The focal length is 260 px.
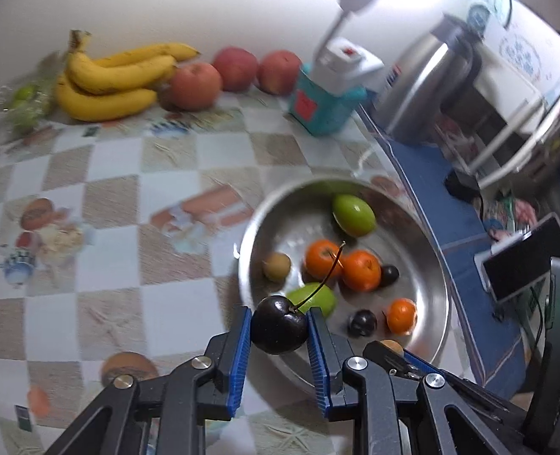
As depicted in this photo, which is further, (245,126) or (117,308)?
(245,126)

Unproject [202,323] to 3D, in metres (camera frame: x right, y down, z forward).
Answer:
(-0.064, 0.079, 0.199)

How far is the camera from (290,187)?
0.252 meters

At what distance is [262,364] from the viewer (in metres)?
0.194

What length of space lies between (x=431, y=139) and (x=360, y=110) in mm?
198

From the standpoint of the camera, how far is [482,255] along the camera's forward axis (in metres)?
0.349

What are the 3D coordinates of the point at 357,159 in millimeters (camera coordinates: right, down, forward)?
(113, -100, 359)

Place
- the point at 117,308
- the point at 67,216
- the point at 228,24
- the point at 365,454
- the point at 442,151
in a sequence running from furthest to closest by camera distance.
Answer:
the point at 442,151 → the point at 228,24 → the point at 67,216 → the point at 117,308 → the point at 365,454

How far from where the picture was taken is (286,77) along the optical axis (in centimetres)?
35.9

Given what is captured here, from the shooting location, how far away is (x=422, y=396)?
0.190 feet

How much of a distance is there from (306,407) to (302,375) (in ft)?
0.135

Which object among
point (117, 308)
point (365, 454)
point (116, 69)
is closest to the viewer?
point (365, 454)

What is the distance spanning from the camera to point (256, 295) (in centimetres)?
19.9

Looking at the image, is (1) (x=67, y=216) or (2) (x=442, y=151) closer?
(1) (x=67, y=216)

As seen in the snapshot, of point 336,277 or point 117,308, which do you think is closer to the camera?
point 117,308

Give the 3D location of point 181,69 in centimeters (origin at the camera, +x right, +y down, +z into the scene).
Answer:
(-13.0, -21.3, 28.4)

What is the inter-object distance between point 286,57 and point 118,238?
0.353 meters

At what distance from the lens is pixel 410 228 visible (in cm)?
28.7

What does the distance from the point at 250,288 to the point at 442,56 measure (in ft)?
1.480

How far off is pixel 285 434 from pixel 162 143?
328mm

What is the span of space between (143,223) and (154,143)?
0.110 m

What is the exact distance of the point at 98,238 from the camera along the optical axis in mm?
205

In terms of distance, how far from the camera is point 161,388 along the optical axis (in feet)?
0.211
